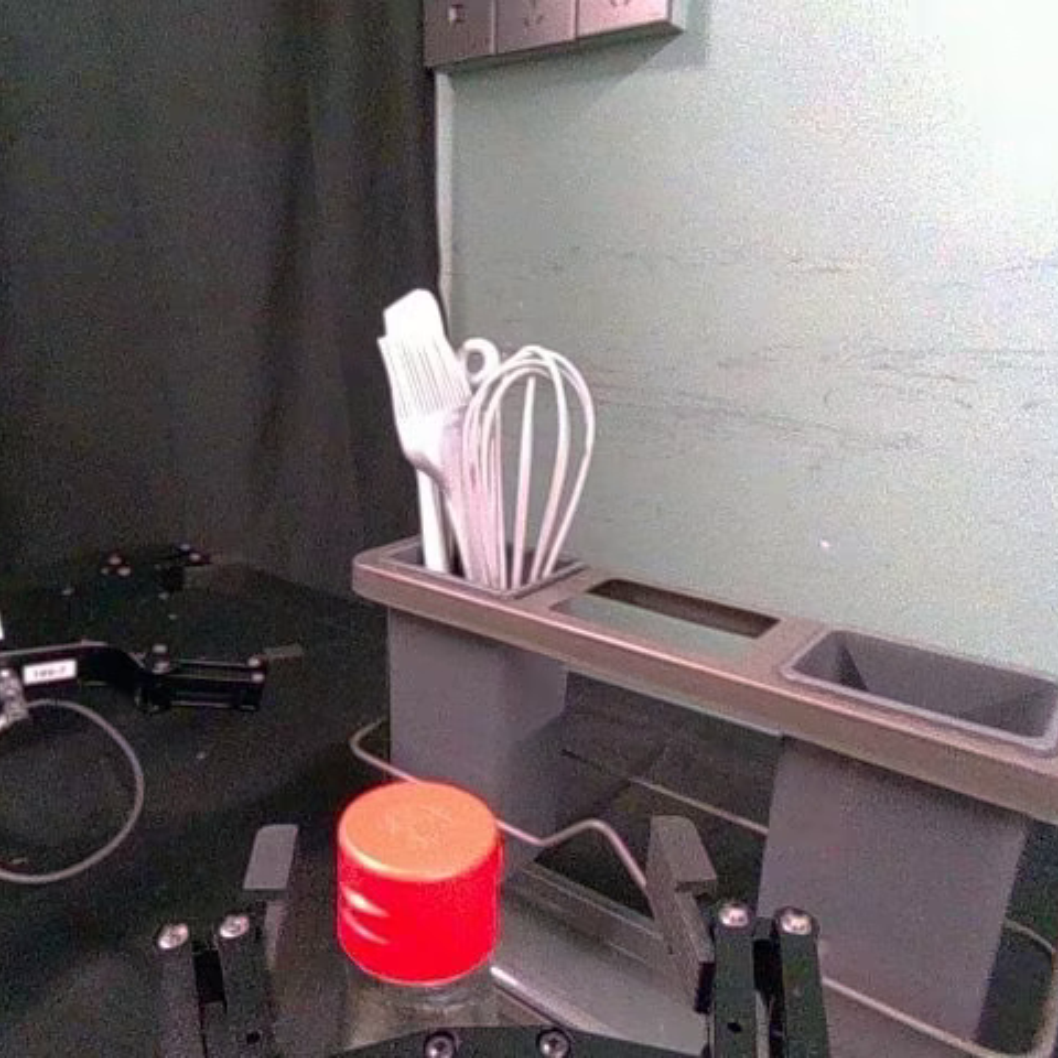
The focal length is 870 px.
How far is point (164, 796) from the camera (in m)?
0.460
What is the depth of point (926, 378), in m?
0.697
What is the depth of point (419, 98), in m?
0.888
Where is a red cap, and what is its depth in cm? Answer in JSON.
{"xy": [419, 843], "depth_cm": 15.1}
